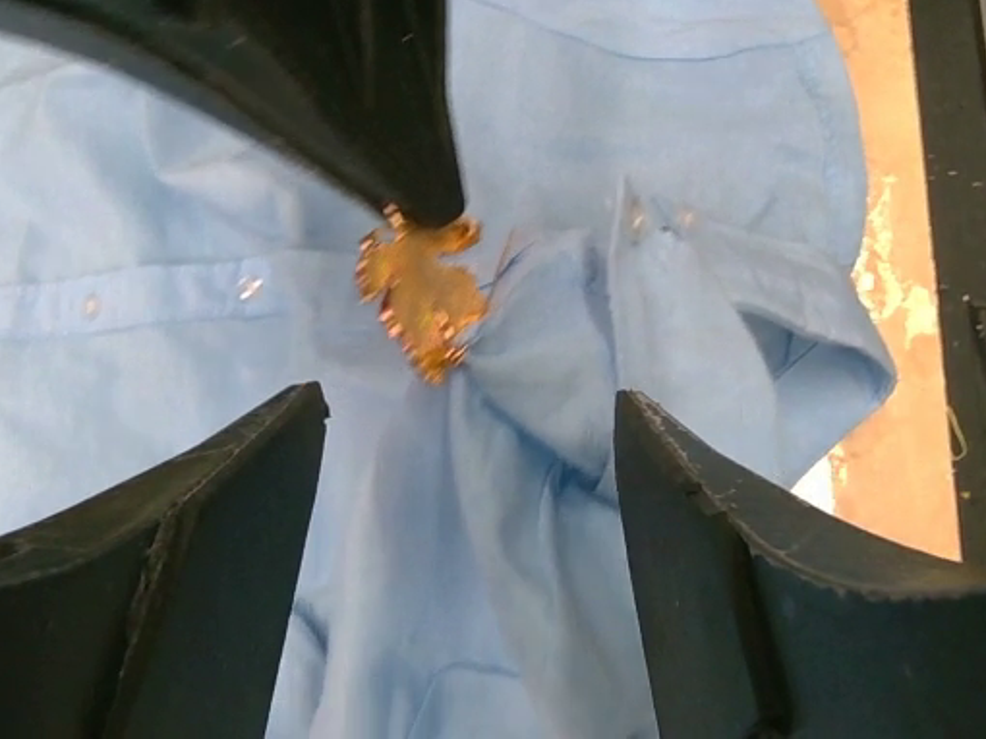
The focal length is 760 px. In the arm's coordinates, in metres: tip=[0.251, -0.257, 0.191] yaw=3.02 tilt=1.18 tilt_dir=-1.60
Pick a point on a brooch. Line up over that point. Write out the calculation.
Brooch: pixel (432, 298)
Where the gripper would land: (569, 474)
Gap right in the image ≈ -0.009 m
Gap up in the image ≈ 0.024 m
Image right, in the arm's axes = (cos(yaw), sin(yaw)) = (cos(3.02), sin(3.02)) = (-0.993, 0.121)
Image up, in the arm's axes = (-sin(yaw), cos(yaw)) = (-0.121, -0.993)
Move = gap right · image right + gap up · image up = -0.009 · (-0.993, 0.121) + 0.024 · (-0.121, -0.993) = (0.006, -0.025) m
Goal = tip + move = (0.251, -0.257) + (0.006, -0.025) = (0.257, -0.282) m
Length of the move = √(0.006² + (-0.025)²) = 0.026 m
Lined up to begin with (within 0.02 m)? 0.026 ≥ 0.02, so no
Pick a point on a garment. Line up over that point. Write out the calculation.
Garment: pixel (111, 275)
Where the gripper would land: (569, 474)
Gap right in the image ≈ -0.222 m
Gap up in the image ≈ 0.096 m
Image right, in the arm's axes = (cos(yaw), sin(yaw)) = (cos(3.02), sin(3.02)) = (-0.993, 0.121)
Image up, in the arm's axes = (-sin(yaw), cos(yaw)) = (-0.121, -0.993)
Move = gap right · image right + gap up · image up = -0.222 · (-0.993, 0.121) + 0.096 · (-0.121, -0.993) = (0.209, -0.122) m
Goal = tip + move = (0.251, -0.257) + (0.209, -0.122) = (0.460, -0.379) m
Length of the move = √(0.209² + (-0.122)²) = 0.242 m
Lined up to begin with (within 0.02 m)? 0.242 ≥ 0.02, so no
